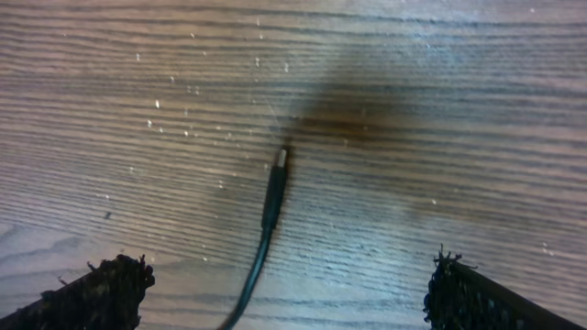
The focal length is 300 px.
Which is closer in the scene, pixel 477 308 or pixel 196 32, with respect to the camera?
pixel 477 308

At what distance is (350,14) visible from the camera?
4.53 inches

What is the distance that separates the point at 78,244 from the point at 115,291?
0.127 meters

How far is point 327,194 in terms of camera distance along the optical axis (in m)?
0.133

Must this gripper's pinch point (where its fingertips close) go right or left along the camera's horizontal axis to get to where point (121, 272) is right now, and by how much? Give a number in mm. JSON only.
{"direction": "left", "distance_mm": 47}

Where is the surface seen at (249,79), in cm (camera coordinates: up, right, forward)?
(3.7, -1.8, 13.0)

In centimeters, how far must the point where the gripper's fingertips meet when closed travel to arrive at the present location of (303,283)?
5.6

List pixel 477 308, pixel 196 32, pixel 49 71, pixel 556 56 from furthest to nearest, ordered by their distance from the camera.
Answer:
pixel 49 71, pixel 196 32, pixel 556 56, pixel 477 308

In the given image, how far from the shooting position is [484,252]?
123 mm

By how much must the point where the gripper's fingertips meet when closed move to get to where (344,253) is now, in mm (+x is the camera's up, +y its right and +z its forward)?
(-7, 25, 43)

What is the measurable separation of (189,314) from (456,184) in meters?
0.154

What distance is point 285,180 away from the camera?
0.445 feet

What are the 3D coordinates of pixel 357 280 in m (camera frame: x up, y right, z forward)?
(-0.055, 0.031, 0.139)

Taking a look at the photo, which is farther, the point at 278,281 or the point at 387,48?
the point at 278,281

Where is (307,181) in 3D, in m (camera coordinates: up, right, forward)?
(-0.008, 0.008, 0.134)

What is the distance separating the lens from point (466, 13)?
10.6 centimetres

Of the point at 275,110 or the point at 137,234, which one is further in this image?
the point at 137,234

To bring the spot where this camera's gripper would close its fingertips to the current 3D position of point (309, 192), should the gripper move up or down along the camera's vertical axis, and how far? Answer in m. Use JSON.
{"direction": "up", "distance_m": 0.022}

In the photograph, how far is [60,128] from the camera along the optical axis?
161mm

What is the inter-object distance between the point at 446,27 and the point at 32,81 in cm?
20.2

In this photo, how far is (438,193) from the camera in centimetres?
12.2

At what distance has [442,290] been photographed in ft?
0.294

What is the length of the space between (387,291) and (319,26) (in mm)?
121

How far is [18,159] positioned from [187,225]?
0.113 m

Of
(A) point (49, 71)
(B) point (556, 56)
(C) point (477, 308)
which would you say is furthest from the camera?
(A) point (49, 71)

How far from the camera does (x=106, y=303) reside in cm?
7.6

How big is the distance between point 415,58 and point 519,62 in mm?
35
